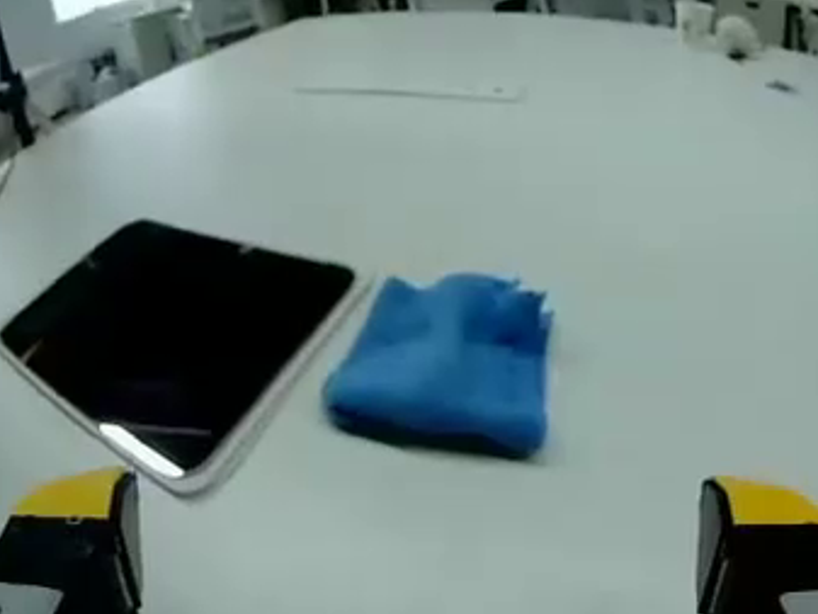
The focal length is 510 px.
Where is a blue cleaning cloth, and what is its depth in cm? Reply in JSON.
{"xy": [445, 365], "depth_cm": 21.0}
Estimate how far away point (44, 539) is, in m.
0.068
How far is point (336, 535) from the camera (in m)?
0.172
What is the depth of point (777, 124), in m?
0.449
